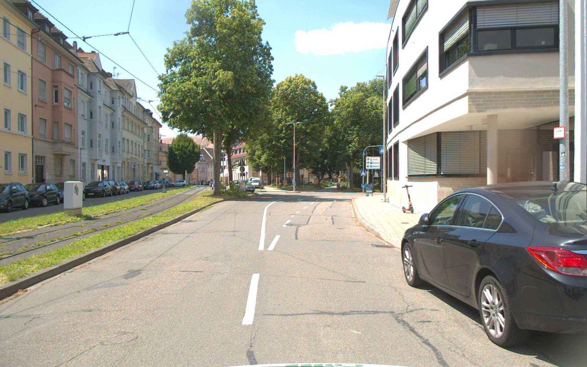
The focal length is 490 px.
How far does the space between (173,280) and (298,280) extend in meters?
1.98

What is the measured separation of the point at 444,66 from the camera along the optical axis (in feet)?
57.2

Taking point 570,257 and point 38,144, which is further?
point 38,144

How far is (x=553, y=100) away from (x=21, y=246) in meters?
14.8

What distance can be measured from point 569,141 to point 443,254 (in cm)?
444

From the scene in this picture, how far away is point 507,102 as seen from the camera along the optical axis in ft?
47.3

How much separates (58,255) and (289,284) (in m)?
5.23

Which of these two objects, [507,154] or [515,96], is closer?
[515,96]

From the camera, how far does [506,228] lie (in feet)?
16.0

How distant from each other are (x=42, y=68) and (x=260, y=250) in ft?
130

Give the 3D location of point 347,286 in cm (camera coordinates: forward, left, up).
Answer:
(740, -74, -151)

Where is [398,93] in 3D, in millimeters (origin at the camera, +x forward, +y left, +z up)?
(27252, -5536, 4583)

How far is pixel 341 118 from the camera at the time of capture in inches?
2966

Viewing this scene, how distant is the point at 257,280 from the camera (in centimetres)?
770

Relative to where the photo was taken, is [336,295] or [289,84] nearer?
[336,295]

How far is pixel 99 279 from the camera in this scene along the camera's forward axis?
8.24 meters

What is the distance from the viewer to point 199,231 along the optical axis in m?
16.3

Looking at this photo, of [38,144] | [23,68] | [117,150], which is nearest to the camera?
[23,68]

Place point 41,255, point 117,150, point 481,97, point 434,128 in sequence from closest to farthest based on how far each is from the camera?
point 41,255, point 481,97, point 434,128, point 117,150

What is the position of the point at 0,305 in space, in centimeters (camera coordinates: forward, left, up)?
(657, 396, -158)

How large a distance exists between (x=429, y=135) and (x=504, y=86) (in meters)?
7.55

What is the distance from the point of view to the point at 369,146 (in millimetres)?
77563

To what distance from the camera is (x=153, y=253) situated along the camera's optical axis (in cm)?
1115
